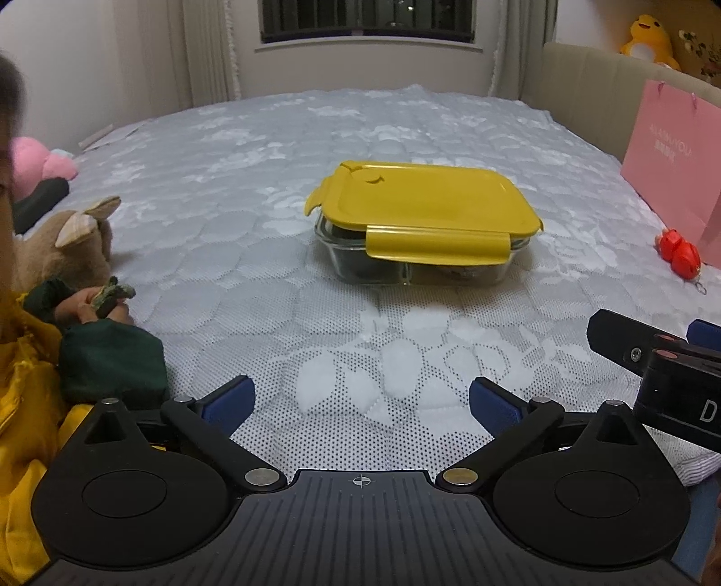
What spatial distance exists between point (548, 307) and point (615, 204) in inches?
14.65

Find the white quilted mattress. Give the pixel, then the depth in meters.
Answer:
(271,149), 0.611 meters

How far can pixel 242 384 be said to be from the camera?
0.121m

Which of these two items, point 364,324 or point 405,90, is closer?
point 364,324

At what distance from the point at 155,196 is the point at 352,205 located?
415mm

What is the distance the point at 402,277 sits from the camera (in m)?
0.307

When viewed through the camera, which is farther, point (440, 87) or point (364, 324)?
point (440, 87)

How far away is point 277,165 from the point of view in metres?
0.542

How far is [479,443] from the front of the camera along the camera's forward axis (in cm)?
19.3

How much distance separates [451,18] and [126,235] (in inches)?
89.42

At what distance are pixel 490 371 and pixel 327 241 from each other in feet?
0.541

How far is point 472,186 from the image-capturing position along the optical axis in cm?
32.2

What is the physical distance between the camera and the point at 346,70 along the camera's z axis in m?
1.768

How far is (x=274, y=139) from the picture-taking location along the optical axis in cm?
66.6

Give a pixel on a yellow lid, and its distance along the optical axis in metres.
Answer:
[424,203], 0.298 metres

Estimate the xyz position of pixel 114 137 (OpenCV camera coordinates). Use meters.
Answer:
(-1.018, -0.664, 1.005)

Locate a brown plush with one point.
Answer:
(68, 244)

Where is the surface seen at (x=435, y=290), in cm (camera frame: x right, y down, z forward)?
(6.9, -0.6, 30.1)

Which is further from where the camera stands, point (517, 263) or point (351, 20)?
point (351, 20)

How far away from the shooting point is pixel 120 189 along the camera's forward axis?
1.778 ft
